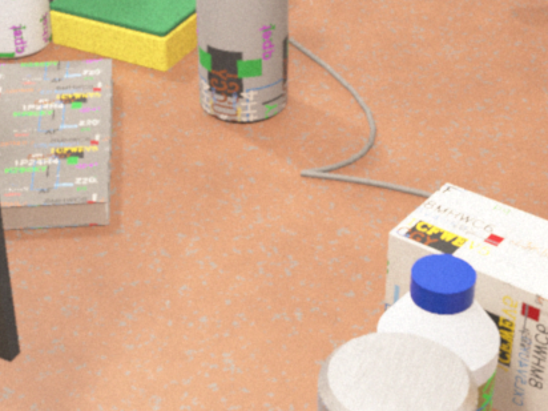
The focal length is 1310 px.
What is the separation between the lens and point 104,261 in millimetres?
817

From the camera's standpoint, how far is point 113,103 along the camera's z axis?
38.60 inches

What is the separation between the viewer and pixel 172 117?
96.2 centimetres

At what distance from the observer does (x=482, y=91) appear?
99.4 cm

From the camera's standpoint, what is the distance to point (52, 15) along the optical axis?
1043 millimetres

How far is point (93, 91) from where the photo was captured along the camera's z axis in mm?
957
